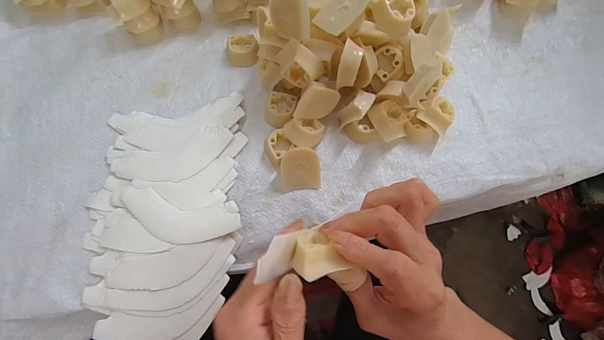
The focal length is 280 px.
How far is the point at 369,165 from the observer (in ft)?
1.000

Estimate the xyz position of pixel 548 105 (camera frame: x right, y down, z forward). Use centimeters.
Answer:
(29.4, -7.7, 33.4)

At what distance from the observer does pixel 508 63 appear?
0.352m

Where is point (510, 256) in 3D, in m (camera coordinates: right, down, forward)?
(0.730, 0.304, 0.983)

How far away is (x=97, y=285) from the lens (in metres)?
0.253

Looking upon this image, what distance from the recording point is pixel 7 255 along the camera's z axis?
0.257 metres

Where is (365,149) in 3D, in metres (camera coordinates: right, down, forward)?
(0.070, -0.022, 0.310)

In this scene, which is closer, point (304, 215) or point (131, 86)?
point (304, 215)

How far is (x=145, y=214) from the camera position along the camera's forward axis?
26.6 cm

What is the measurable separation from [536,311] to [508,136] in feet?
3.191

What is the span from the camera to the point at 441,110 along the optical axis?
302 millimetres

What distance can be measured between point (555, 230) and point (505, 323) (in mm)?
380

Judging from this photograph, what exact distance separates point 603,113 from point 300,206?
1.247 feet

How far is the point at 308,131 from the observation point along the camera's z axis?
28.4 cm

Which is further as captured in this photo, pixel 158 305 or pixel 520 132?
pixel 520 132

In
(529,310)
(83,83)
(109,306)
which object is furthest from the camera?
(529,310)

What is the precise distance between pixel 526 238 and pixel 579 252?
0.443 feet

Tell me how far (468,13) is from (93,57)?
48.0 centimetres

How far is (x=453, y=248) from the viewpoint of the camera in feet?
3.231

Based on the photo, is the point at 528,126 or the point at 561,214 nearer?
the point at 528,126

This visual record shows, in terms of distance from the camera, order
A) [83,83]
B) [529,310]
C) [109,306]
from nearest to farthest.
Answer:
[109,306] → [83,83] → [529,310]

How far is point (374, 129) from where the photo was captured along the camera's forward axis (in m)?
0.299

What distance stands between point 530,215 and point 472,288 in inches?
13.93
